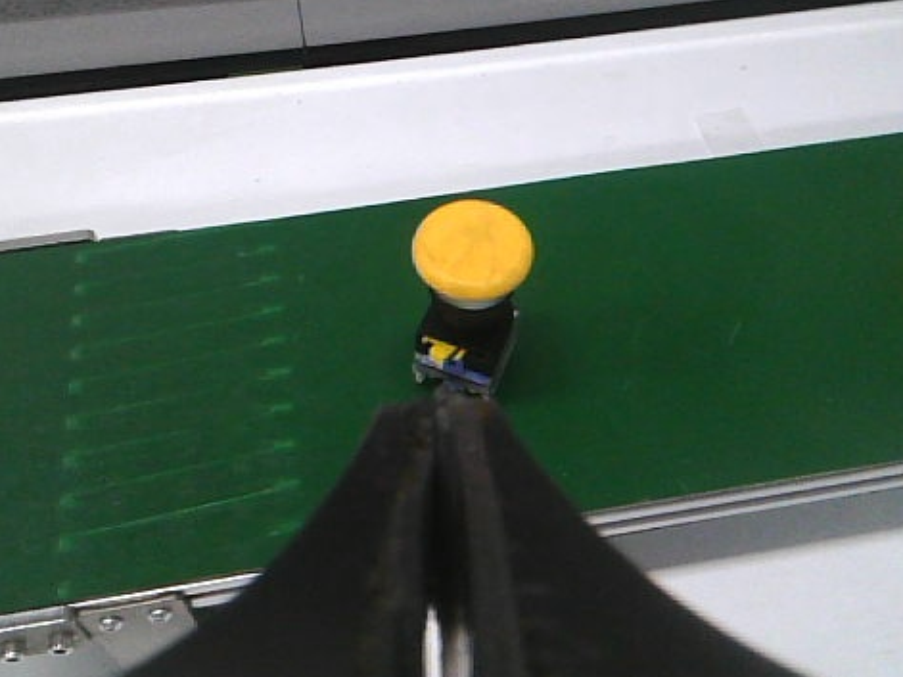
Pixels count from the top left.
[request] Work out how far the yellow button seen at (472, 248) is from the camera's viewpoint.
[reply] Maybe 0.299 m.
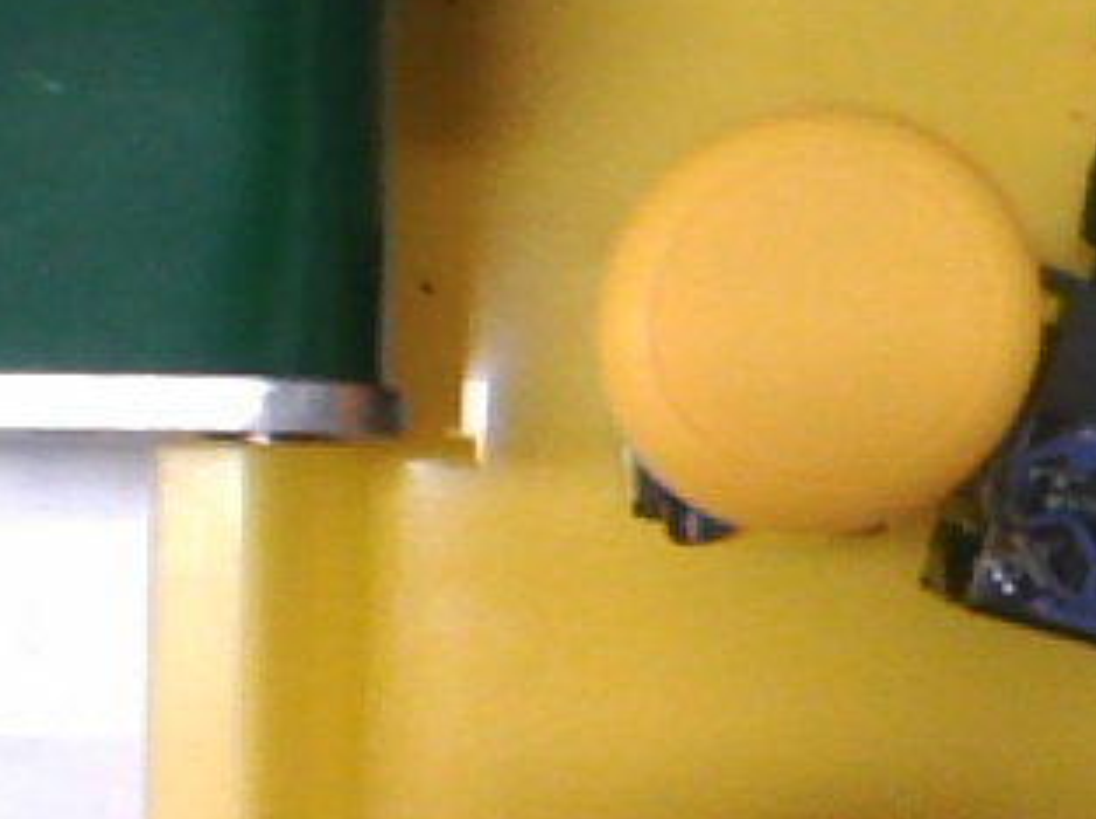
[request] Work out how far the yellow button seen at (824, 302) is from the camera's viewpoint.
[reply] Maybe 0.147 m.
